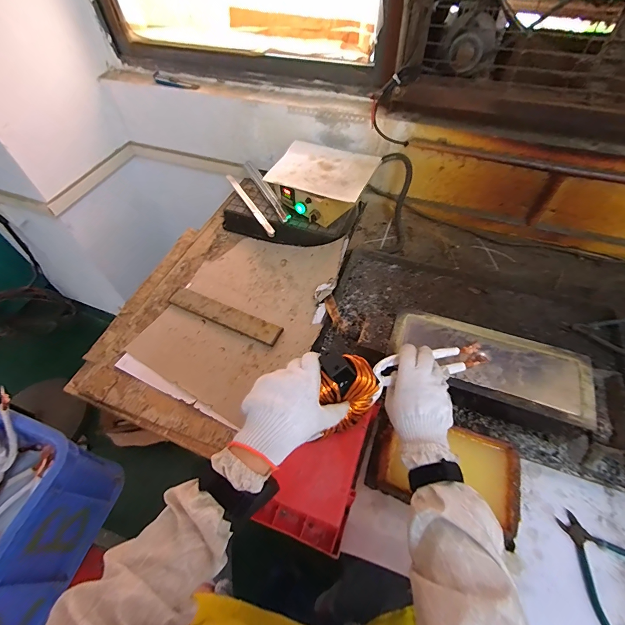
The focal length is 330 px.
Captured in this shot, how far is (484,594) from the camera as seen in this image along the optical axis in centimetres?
28.9

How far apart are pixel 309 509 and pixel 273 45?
1089mm

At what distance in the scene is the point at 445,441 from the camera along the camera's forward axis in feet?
1.405

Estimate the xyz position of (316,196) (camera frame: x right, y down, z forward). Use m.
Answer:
(0.009, -0.287, 0.828)

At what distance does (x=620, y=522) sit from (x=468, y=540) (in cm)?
39.6

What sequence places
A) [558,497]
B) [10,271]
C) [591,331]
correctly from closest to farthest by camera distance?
[558,497] → [591,331] → [10,271]

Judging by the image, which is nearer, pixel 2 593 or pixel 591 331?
pixel 2 593

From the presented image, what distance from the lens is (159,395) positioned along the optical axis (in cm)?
71.3

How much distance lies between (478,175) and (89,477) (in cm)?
107.8

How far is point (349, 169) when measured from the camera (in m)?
0.883

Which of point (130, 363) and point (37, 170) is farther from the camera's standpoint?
point (37, 170)

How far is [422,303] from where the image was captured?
30.98 inches

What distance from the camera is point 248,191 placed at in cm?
101.0

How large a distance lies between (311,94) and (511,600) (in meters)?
1.101

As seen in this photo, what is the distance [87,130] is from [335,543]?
140.9 centimetres

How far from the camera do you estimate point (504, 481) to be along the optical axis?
0.508 meters

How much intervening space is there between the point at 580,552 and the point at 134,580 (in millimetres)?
620

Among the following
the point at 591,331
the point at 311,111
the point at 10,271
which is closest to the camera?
the point at 591,331

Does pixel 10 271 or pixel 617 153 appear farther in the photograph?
pixel 10 271

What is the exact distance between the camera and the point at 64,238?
1438mm

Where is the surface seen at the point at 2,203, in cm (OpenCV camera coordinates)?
(-107.4, -37.9, 115.7)

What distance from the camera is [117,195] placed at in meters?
1.461

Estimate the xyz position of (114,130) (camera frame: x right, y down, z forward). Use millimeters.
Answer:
(-703, -649, 1188)
